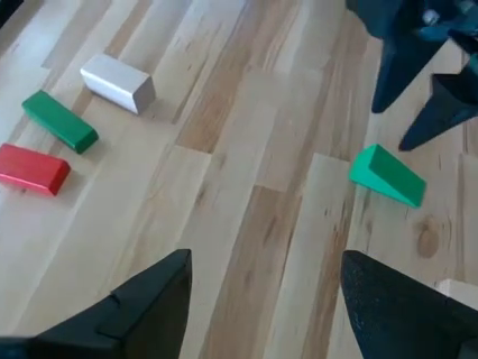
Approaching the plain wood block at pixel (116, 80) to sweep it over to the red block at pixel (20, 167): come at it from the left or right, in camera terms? right
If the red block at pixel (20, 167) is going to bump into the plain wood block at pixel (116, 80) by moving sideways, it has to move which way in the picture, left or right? right
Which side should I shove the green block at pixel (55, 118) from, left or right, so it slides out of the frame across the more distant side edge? left
